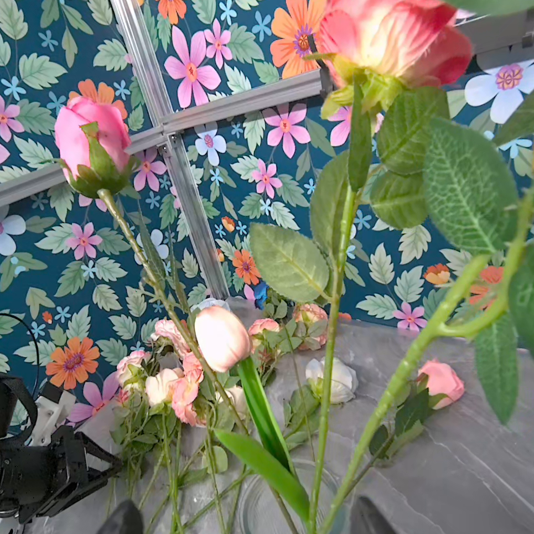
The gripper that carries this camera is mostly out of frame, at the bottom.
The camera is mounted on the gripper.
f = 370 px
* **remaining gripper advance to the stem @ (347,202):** 146 millimeters
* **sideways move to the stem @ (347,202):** right: 61 millimeters
